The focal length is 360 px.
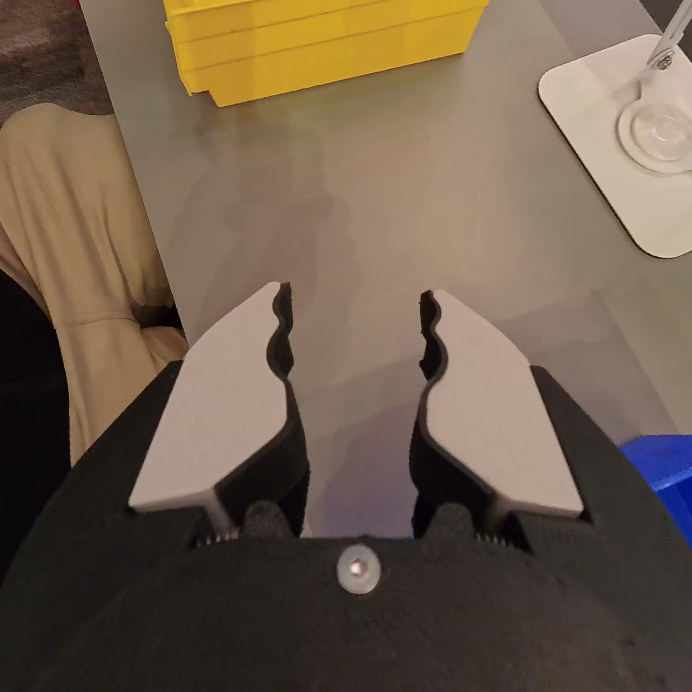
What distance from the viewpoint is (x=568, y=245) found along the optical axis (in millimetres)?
326

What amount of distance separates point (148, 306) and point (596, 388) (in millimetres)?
451

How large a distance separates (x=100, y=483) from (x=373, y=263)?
286mm

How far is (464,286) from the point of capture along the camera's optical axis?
32.2 centimetres

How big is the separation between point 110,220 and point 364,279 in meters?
0.261

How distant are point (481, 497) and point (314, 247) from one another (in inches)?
11.55

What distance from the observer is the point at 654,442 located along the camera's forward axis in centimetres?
27.1

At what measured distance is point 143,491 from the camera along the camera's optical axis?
65 millimetres

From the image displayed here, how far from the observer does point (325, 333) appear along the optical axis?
0.317 metres

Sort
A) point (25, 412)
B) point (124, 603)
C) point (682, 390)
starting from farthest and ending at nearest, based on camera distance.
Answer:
point (682, 390) > point (25, 412) > point (124, 603)

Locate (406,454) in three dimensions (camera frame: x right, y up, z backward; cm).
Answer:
(4.9, -8.7, -30.1)

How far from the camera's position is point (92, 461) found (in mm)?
70

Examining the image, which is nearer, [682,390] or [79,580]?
[79,580]

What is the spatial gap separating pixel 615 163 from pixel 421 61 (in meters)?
0.221

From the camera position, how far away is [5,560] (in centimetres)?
25.5

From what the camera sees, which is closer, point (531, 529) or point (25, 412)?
point (531, 529)

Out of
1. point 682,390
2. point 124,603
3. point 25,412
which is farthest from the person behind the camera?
point 682,390

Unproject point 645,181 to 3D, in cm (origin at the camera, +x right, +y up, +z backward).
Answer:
(28.9, 16.0, -33.1)

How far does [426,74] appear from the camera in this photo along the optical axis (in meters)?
0.356

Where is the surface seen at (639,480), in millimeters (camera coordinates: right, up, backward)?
(53, -24, -66)

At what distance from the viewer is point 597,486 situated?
0.212 ft

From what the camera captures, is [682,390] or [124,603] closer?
[124,603]

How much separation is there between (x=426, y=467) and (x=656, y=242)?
386 millimetres
